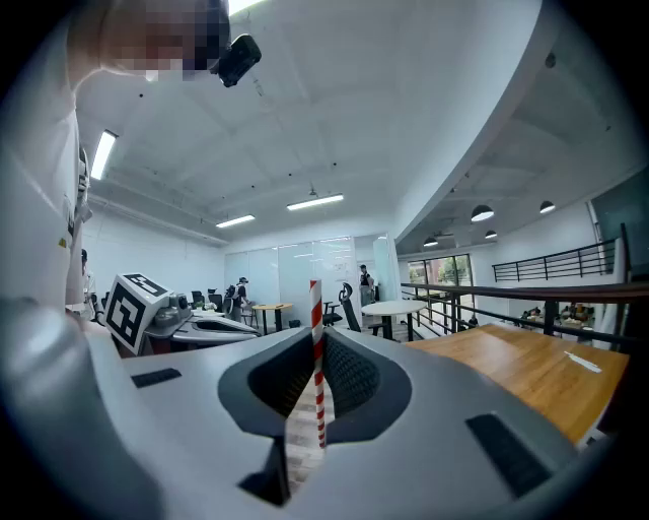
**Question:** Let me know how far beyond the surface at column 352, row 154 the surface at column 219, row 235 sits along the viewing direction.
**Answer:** roughly 2.00 meters

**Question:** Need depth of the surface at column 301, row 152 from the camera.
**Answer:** roughly 2.81 meters

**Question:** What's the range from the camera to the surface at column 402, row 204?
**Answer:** roughly 2.92 meters

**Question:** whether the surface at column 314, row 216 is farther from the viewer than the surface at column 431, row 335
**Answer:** yes

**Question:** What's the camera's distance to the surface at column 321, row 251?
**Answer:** roughly 4.30 meters

